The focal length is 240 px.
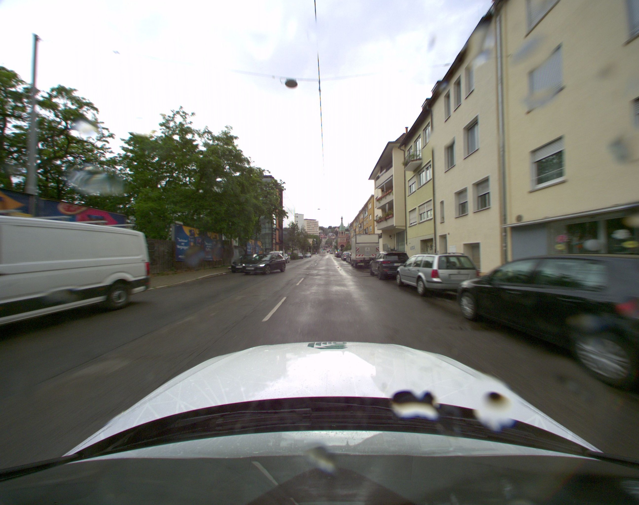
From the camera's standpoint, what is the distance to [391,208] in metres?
33.2

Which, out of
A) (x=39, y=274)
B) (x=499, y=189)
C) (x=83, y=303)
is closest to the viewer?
(x=39, y=274)

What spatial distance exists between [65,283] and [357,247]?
18.5m

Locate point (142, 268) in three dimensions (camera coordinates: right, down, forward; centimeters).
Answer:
(-572, 54, 755)

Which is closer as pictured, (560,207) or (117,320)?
(117,320)

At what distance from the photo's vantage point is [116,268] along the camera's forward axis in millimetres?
6575

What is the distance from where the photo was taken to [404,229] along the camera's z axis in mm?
28203

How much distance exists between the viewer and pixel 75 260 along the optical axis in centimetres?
556

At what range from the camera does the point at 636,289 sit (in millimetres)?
2501

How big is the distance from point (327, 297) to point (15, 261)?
6971 millimetres

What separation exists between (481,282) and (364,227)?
2598 inches

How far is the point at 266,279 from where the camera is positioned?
1346 centimetres

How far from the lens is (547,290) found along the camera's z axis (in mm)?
3435

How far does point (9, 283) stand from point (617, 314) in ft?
29.8

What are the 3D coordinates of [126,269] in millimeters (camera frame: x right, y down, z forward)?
(-5700, 530, 6903)

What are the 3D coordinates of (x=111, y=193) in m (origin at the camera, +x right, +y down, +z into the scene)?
(-23.23, -6.25, 26.15)

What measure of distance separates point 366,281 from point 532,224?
689 centimetres

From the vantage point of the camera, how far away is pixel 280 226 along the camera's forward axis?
182ft

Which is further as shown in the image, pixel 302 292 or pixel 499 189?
pixel 499 189

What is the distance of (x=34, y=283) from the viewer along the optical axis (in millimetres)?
4742

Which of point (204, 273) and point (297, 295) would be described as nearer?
point (297, 295)

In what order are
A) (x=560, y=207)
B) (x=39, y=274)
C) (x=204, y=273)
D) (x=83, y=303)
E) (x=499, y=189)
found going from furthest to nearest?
(x=204, y=273) → (x=499, y=189) → (x=560, y=207) → (x=83, y=303) → (x=39, y=274)

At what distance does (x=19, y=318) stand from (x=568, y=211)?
14340 millimetres
